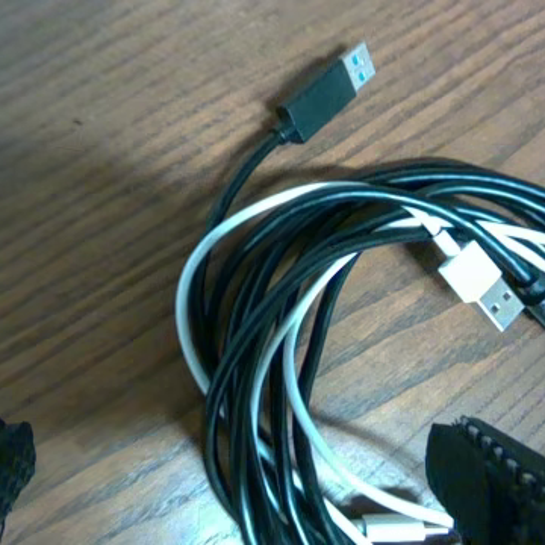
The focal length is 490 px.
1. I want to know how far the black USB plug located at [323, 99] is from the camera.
0.161 meters
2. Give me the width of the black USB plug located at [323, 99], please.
0.014 meters
